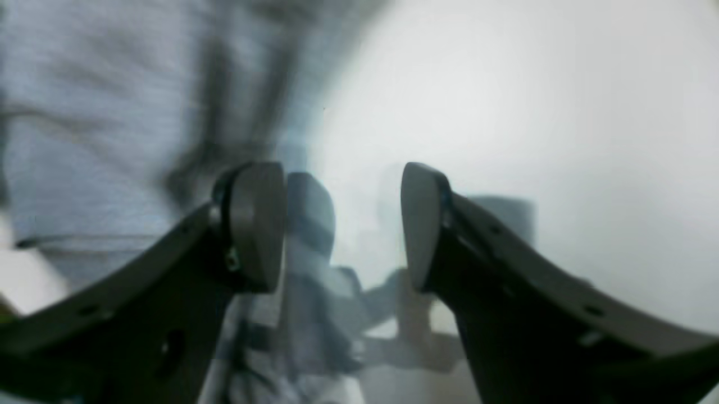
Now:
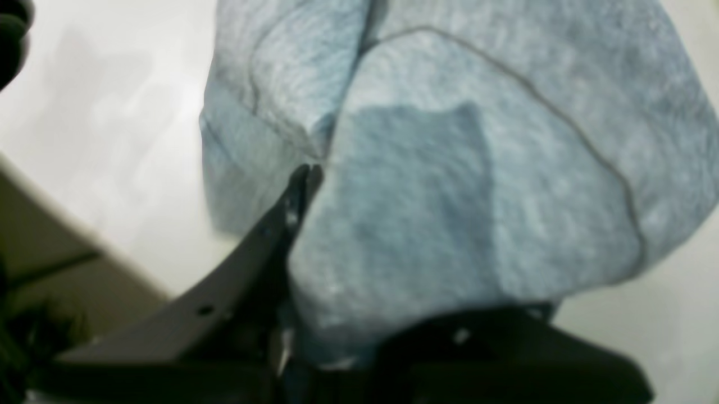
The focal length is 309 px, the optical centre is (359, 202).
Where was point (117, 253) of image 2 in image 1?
out of view
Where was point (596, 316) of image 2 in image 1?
hidden
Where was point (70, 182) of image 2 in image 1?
out of view
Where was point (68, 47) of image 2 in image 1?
out of view
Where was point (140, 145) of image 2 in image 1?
out of view
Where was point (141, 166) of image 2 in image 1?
out of view
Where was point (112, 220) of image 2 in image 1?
out of view
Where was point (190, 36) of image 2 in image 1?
out of view
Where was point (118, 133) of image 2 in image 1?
out of view
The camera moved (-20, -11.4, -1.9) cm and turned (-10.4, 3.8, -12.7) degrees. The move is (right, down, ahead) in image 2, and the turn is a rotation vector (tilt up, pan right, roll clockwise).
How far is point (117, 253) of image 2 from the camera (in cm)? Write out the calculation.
Match in image 1: out of view, so can't triangulate
Depth ≈ 28.5 cm
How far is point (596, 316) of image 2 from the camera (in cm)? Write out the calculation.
Match in image 1: hidden, so can't triangulate
Depth ≈ 16.7 cm
